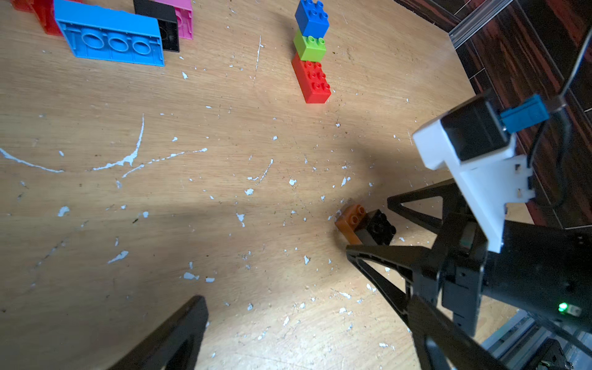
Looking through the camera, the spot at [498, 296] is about 139 millimetres away.
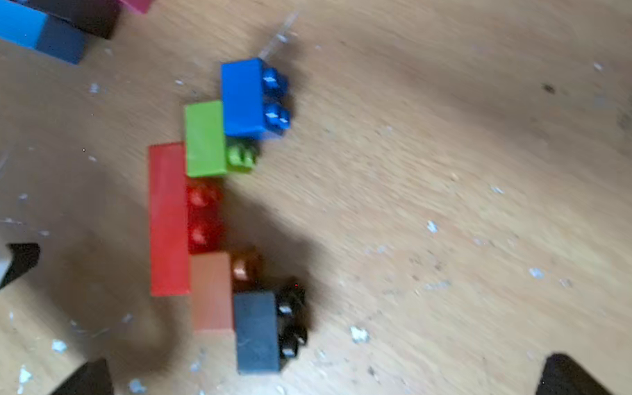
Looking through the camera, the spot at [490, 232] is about 217 millimetres away.
